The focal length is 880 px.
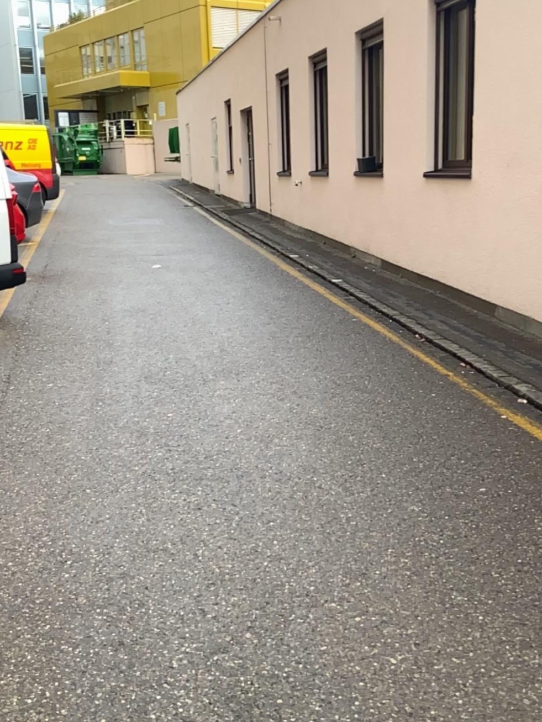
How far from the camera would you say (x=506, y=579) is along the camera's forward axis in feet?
10.4

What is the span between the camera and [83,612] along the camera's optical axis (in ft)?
9.70

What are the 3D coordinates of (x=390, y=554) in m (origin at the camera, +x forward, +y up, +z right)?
(3.37, -0.74, 0.46)

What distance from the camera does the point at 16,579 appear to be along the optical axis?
318cm

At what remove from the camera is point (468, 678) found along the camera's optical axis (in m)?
2.58

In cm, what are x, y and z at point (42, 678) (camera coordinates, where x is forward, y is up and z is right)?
(260, -92, -66)

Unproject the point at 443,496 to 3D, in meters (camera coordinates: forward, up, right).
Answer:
(3.91, -0.60, 0.77)

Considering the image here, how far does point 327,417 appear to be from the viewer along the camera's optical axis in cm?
496

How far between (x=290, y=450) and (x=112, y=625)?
1.74 metres

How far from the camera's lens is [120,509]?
379 centimetres

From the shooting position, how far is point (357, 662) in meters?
2.67

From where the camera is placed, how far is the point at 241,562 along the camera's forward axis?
10.9 ft

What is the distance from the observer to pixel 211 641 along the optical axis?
2791mm
